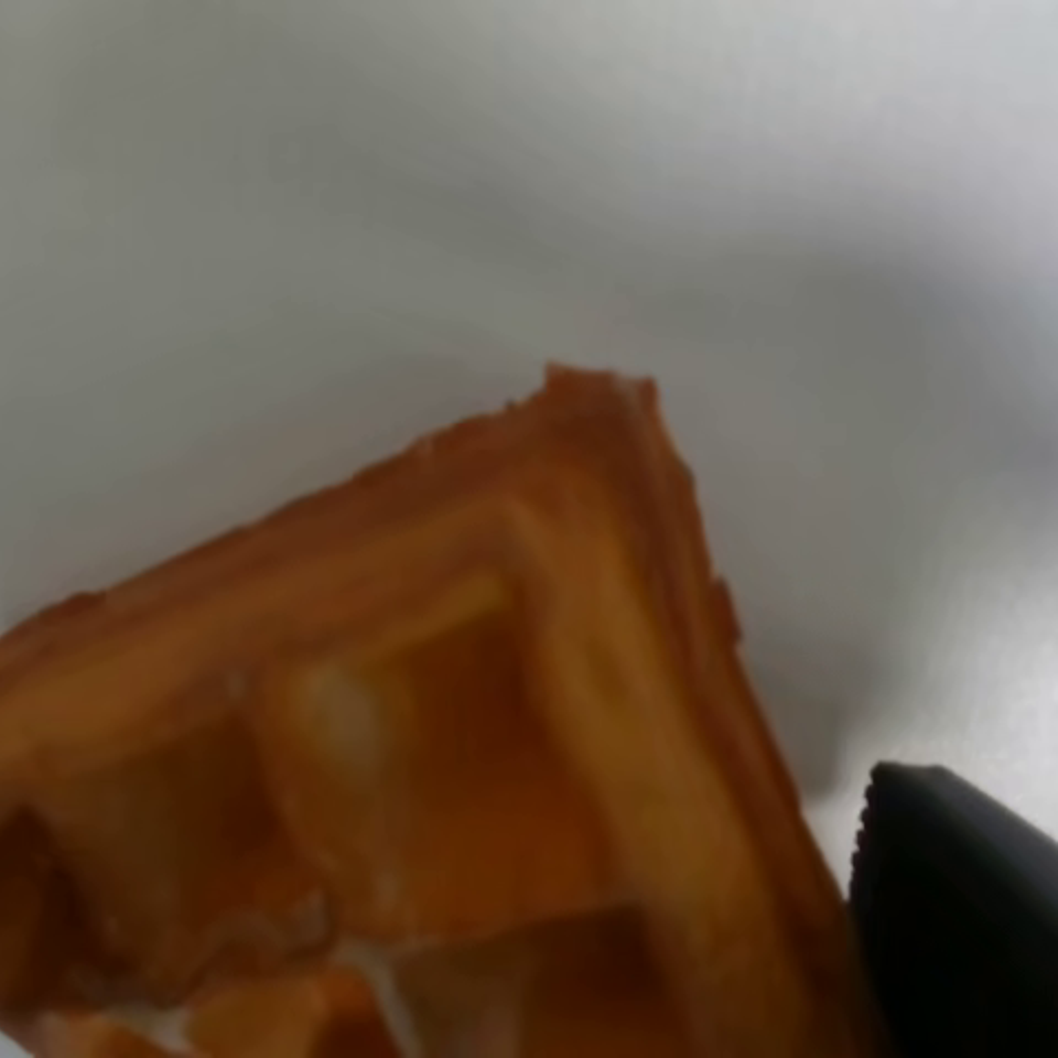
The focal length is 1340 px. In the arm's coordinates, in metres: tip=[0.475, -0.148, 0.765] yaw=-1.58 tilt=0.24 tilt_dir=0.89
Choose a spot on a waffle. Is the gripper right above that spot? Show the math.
Waffle: at (397, 730)
Going straight down, the gripper lands at: (385, 865)
Offset right in the image ≈ 0.003 m
Offset up in the image ≈ 0.019 m
Image right, in the arm's axes = (cos(yaw), sin(yaw)) = (cos(-1.58), sin(-1.58)) = (-0.009, -1.000)
Image up, in the arm's axes = (-sin(yaw), cos(yaw)) = (1.000, -0.009)
Move = offset right * image right + offset up * image up = 0.003 * (-0.009, -1.000) + 0.019 * (1.000, -0.009) = (0.019, -0.003) m
New position = tip + move = (0.475, -0.148) + (0.019, -0.003) = (0.494, -0.151) m
Distance to move = sqrt(0.019^2 + (-0.003)^2) = 0.019 m
Lined up (within 0.02 m)? 0.019 < 0.02, so yes
